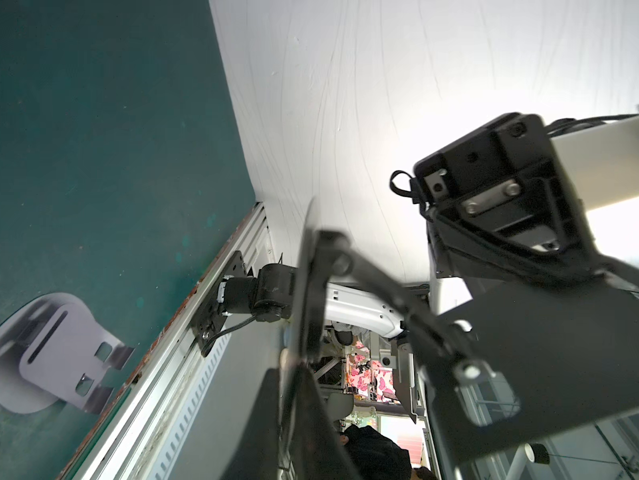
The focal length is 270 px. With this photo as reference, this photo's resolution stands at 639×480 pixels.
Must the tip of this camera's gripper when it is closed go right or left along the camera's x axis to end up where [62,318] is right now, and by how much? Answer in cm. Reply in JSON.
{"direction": "left", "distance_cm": 20.1}

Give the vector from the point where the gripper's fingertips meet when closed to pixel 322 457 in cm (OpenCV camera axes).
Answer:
(1.1, -0.1, -3.2)

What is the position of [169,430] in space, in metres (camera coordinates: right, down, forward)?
(-0.198, 0.233, 0.340)

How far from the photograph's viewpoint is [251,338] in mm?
616

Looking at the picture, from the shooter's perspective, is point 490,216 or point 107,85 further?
point 107,85

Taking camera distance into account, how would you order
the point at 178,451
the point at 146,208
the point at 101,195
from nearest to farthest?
the point at 101,195
the point at 146,208
the point at 178,451

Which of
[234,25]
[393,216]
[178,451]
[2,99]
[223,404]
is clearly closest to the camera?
[2,99]

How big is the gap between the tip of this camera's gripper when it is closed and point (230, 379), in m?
0.486

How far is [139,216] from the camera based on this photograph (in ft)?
0.989

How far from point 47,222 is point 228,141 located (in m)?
0.382

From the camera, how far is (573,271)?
0.141 meters

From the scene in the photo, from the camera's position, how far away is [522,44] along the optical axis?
1.739 ft

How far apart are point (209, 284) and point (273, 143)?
367 mm

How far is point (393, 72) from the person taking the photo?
56.3 centimetres

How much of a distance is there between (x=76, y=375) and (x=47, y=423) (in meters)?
0.041

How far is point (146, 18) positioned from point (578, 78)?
744mm

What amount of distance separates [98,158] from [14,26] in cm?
10.6

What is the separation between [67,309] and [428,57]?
2.204ft

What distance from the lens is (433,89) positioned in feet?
1.886

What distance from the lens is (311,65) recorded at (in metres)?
0.565

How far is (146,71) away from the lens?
31.6 centimetres

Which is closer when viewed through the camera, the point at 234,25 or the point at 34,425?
the point at 34,425

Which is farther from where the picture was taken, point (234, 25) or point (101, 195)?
point (234, 25)

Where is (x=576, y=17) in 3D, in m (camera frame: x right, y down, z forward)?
(0.444, -0.365, 0.508)

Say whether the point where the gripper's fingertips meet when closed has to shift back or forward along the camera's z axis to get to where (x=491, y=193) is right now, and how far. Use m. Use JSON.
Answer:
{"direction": "forward", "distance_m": 0.085}

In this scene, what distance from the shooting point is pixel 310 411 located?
0.076m

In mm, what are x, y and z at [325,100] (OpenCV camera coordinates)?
(11, -293, 598)
